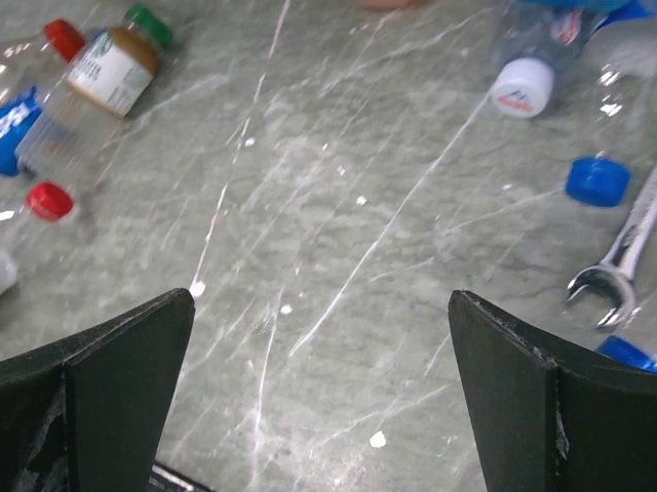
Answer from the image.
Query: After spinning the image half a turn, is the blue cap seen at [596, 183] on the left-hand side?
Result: yes
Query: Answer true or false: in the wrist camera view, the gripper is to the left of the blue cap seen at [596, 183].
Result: true
